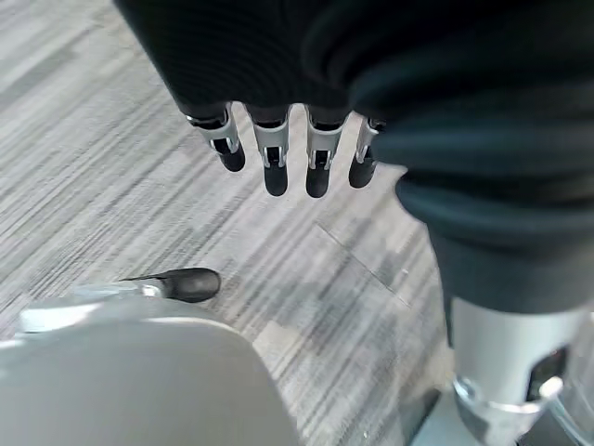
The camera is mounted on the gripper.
**Question:** what depth is the point at (x=80, y=79) at
**Answer:** 558 millimeters

**Question:** Depth check: which is nearer the camera, the point at (x=258, y=199) or the point at (x=232, y=163)?
**Answer:** the point at (x=232, y=163)

**Question:** Measure how far the point at (x=572, y=209) and the point at (x=80, y=79) are from each other.
**Answer:** 762 millimeters

**Question:** Compare the depth of the point at (x=462, y=136) and the point at (x=65, y=347). Which is farther?
**Answer:** the point at (x=65, y=347)

**Question:** What distance is the point at (x=572, y=209) from the camera at?
**Answer:** 51 millimeters

